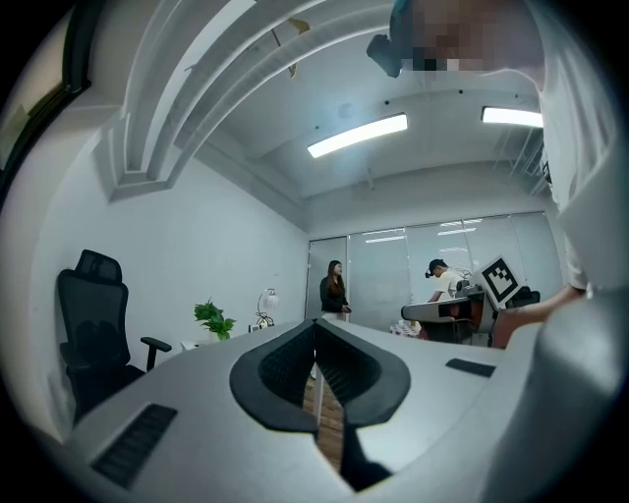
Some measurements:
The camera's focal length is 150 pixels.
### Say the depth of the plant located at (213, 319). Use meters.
Roughly 0.73 metres.

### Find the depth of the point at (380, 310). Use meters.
Roughly 2.27 metres.

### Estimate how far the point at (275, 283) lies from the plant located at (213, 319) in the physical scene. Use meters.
Roughly 1.68 metres.

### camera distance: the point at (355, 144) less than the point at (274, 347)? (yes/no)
No.

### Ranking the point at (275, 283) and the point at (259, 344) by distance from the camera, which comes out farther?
The point at (275, 283).

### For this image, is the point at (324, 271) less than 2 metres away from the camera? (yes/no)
No.

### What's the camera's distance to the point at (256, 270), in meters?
Roughly 2.08 metres.

